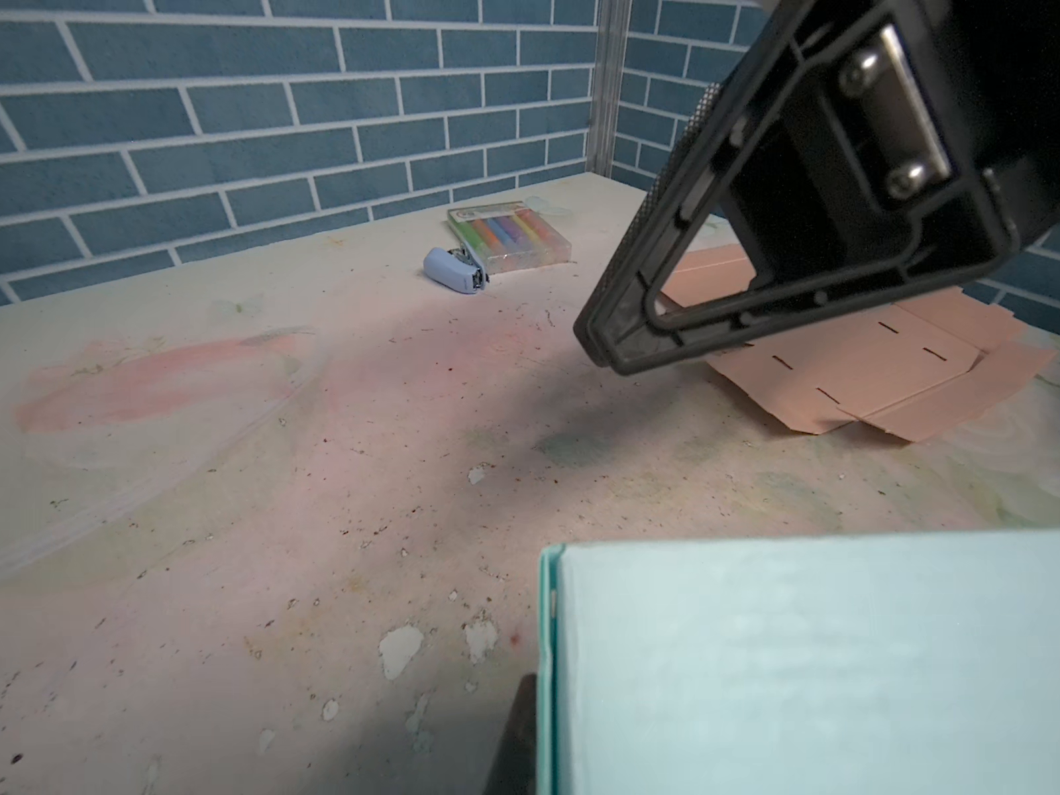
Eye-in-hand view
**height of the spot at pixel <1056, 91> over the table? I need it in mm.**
198 mm

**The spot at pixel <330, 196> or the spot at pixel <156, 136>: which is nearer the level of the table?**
the spot at pixel <330, 196>

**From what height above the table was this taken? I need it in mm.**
205 mm

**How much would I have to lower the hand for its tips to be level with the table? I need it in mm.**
104 mm

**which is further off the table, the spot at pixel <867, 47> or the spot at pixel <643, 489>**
the spot at pixel <867, 47>

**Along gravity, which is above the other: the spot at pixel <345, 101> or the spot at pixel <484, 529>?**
the spot at pixel <345, 101>

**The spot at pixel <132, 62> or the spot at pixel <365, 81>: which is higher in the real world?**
the spot at pixel <132, 62>

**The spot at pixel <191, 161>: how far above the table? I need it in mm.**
73 mm

